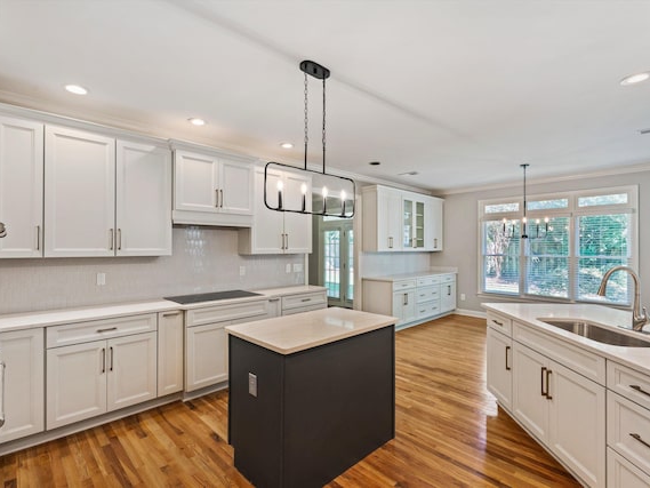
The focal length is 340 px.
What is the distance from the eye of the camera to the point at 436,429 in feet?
9.07

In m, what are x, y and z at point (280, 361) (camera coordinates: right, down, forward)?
(-0.25, 0.66, 1.93)

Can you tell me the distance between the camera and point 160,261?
3.53 meters

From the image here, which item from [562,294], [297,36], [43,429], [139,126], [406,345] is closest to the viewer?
[297,36]

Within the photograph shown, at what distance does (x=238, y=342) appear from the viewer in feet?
7.37

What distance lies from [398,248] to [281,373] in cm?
459

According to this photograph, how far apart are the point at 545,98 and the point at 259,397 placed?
3.15 metres

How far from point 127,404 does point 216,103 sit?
2659 millimetres

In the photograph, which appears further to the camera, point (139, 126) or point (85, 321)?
point (139, 126)

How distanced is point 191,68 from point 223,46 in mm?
388

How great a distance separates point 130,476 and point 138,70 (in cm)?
270

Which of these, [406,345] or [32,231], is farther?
[406,345]

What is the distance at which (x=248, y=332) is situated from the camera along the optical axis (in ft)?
7.20

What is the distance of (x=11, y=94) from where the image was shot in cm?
268

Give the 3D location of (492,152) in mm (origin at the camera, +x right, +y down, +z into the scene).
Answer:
(2185, -1188, 4476)

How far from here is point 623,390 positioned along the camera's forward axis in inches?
67.5

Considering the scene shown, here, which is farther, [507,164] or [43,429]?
[507,164]

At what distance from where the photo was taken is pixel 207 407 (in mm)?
3127

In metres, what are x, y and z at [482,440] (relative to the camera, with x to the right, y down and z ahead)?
(1.19, 1.49, 2.60)

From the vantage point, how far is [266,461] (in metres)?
2.02

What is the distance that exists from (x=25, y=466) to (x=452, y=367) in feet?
13.2

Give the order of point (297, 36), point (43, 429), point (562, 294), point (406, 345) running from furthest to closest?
point (562, 294) → point (406, 345) → point (43, 429) → point (297, 36)

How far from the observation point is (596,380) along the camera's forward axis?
6.13ft
